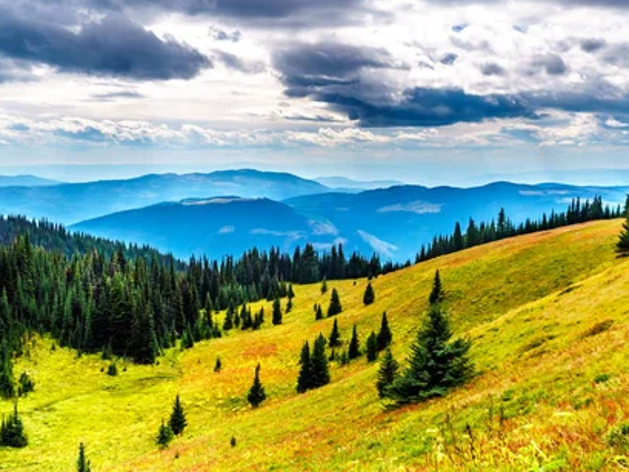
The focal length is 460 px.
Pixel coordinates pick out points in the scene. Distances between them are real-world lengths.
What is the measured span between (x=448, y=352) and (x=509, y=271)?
5324 cm

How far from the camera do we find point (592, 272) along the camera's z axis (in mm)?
56310

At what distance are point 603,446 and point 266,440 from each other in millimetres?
29069

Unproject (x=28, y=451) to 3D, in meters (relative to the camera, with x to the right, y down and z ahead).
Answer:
(-31.30, 23.75, 54.20)

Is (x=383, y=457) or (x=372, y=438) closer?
(x=383, y=457)

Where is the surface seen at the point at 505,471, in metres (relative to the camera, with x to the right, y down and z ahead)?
(3.37, 4.14, 7.94)

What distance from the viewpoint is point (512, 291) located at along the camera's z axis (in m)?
64.5

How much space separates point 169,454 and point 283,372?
105ft

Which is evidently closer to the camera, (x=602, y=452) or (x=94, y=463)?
(x=602, y=452)

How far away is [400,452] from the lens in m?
17.0

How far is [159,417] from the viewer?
205 ft

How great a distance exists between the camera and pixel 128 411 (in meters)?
67.7

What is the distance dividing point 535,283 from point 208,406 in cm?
4837

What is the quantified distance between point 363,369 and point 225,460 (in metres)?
25.3

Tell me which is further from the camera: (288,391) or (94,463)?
(288,391)

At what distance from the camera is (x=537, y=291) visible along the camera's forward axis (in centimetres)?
6028

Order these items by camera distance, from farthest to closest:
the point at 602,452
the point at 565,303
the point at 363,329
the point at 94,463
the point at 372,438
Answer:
the point at 363,329 > the point at 94,463 > the point at 565,303 > the point at 372,438 > the point at 602,452

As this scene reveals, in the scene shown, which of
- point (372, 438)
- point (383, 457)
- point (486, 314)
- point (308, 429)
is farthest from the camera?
point (486, 314)

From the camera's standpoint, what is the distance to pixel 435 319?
27682mm

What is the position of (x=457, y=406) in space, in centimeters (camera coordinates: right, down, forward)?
(681, 809, 2152)

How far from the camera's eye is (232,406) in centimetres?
6218

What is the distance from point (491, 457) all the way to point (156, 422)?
2339 inches

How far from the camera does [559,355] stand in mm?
24120
